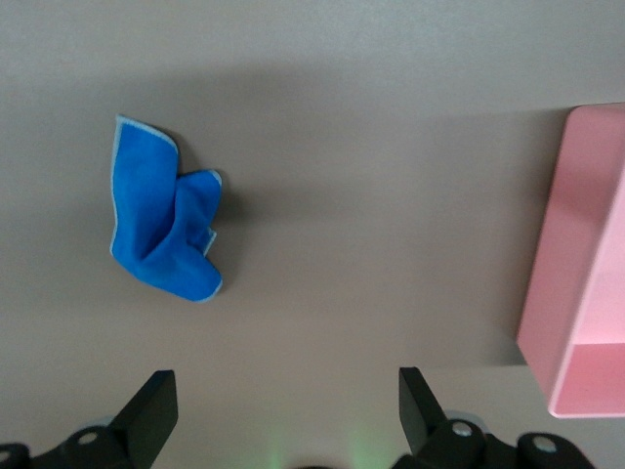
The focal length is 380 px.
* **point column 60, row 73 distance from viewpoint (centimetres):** 36
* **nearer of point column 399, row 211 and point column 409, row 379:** point column 409, row 379
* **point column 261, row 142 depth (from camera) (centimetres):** 39
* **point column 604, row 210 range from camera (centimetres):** 31
